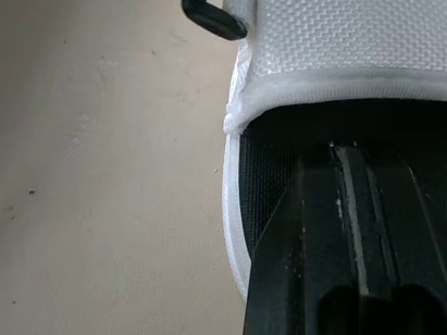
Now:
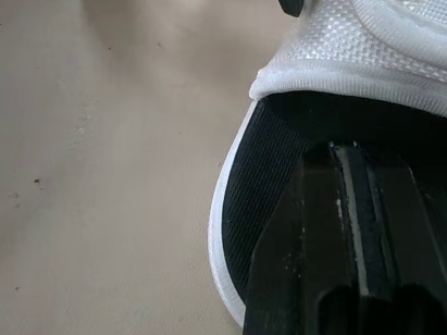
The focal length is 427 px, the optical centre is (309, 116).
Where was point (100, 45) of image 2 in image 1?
[93, 53]
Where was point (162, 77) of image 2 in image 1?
[157, 85]
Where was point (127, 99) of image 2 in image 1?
[122, 107]
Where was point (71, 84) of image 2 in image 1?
[64, 93]
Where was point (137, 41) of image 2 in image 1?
[130, 49]
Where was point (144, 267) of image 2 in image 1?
[144, 275]
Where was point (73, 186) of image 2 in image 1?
[69, 196]
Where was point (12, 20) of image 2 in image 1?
[2, 30]
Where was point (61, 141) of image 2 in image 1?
[56, 151]
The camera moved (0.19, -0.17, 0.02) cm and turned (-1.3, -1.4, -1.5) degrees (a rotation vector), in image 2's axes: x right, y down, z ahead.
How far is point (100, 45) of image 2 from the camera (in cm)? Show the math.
Match in image 1: (93, 53)
Lens distortion: small
With the camera's turn undone = (93, 53) rotated by (1.3, 1.4, 1.5) degrees = (107, 38)
Parallax in x = 107 - 100 = 7 px, too small to triangulate
Estimated depth ~ 12.2 cm
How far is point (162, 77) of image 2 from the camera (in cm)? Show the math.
Match in image 1: (157, 85)
Lens distortion: small
With the camera's turn undone = (157, 85) rotated by (1.3, 1.4, 1.5) degrees = (169, 72)
Parallax in x = 169 - 162 = 7 px, too small to triangulate
Estimated depth ~ 11.9 cm
